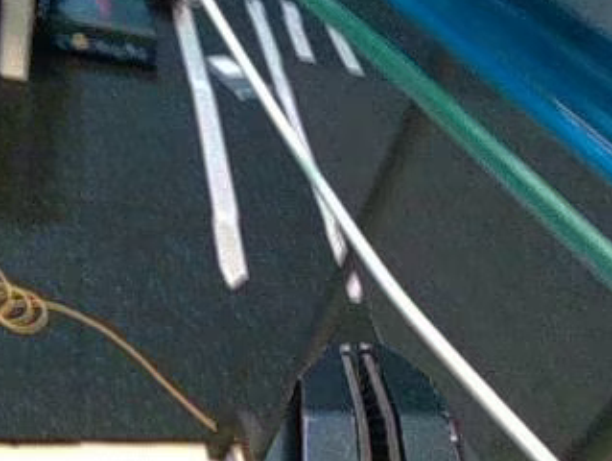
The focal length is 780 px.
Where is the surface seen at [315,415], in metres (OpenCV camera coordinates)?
(0.001, 0.020, 0.085)

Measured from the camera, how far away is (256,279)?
1159mm

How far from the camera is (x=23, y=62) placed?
1.328 meters

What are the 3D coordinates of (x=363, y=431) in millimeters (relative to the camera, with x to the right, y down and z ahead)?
(6, 22, 83)

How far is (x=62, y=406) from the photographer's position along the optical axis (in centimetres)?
89.0

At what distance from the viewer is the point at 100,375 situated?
36.98 inches

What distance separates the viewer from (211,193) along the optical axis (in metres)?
1.286

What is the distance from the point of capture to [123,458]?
0.873 metres

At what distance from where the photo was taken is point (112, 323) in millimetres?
1004

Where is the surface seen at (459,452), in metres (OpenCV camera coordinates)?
(0.017, 0.024, 0.083)

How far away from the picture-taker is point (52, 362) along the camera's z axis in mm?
931

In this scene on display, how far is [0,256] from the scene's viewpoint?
1.030 m
